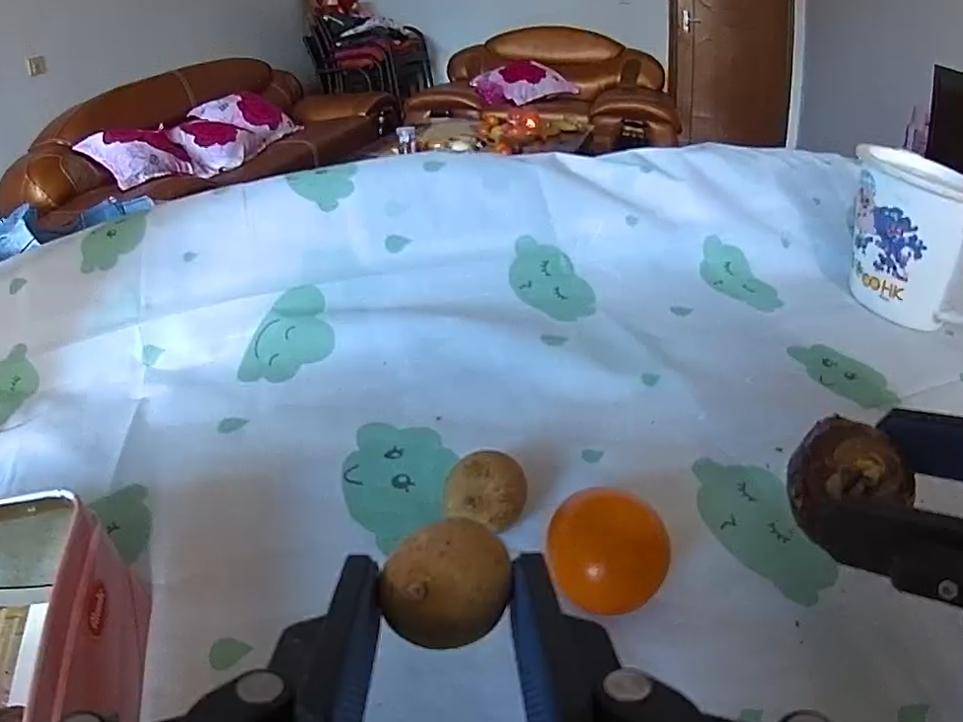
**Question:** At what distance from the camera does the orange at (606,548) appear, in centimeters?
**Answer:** Roughly 15.3 cm.

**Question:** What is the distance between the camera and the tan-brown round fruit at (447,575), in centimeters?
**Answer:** Roughly 10.7 cm.

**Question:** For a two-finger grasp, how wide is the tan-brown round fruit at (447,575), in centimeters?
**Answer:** Roughly 2.4 cm.

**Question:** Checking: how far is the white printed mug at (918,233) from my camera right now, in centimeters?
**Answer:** Roughly 25.1 cm.

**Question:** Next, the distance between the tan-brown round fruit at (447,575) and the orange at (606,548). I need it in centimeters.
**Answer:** Roughly 6.2 cm.

